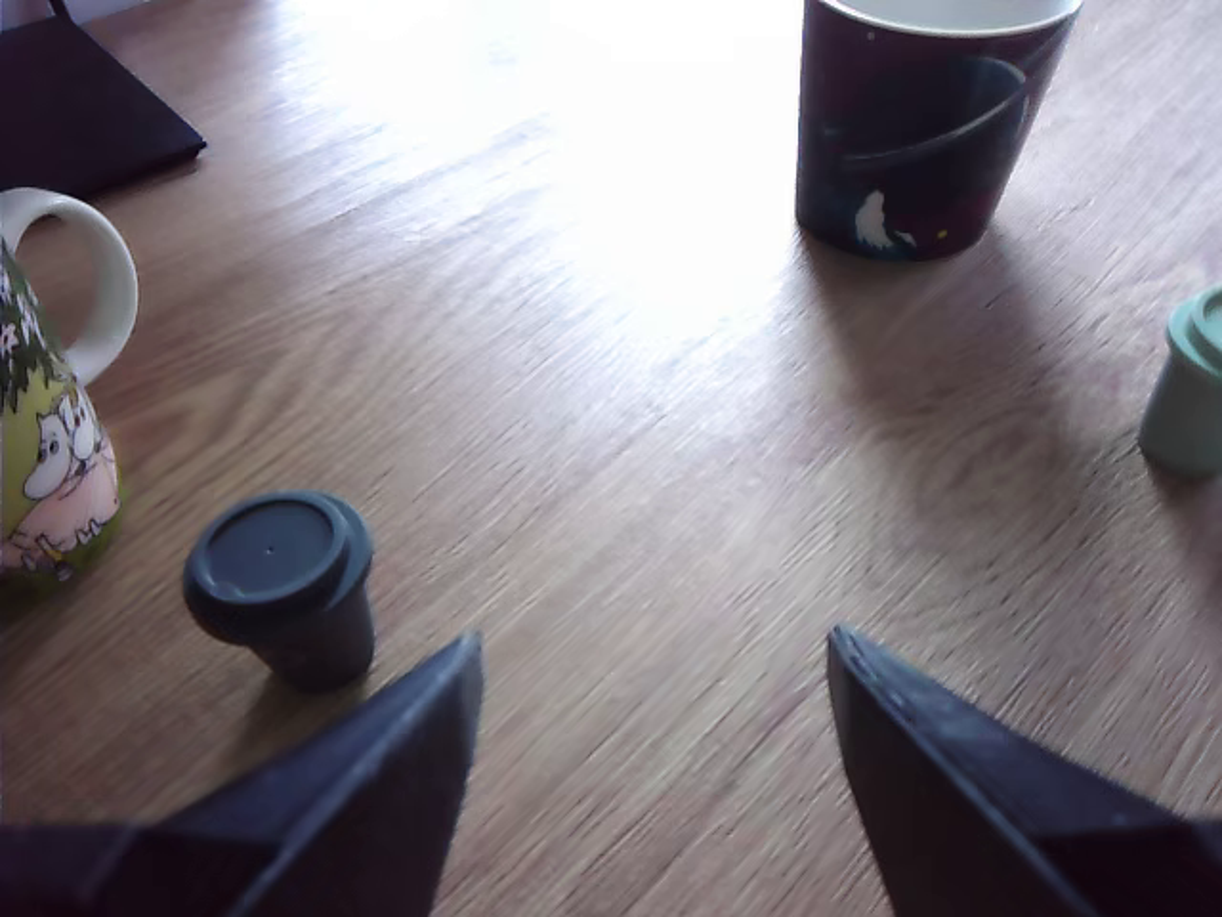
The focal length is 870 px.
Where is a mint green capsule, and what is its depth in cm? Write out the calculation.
Pixel: (1188, 383)
Edges: (1179, 304), (1179, 474)
Size in the image = 474 − 304 = 170 px
Actual size ≈ 4.6 cm
Depth = focal length × actual size ÷ size in the image = 870 × 4.6 ÷ 170 = 23.5 cm
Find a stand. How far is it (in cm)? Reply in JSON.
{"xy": [79, 113], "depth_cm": 38.1}
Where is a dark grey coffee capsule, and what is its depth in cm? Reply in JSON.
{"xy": [283, 583], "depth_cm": 16.8}
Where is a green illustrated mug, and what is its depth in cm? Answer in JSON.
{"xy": [48, 447], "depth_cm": 19.9}
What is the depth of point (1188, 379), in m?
0.215
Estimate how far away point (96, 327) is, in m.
0.243
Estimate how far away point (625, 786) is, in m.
0.182
